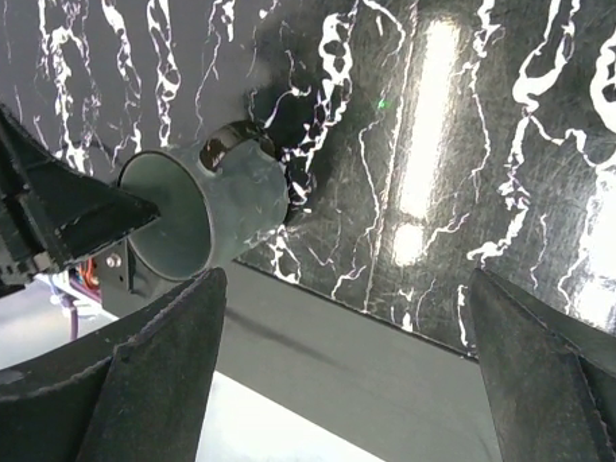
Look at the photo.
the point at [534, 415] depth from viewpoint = 9.4 centimetres
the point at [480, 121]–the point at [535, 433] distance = 23.7 centimetres
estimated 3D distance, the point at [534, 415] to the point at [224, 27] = 35.8 centimetres
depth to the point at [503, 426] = 11.5 centimetres
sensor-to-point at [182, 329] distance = 11.5 centimetres
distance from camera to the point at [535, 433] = 9.4 centimetres
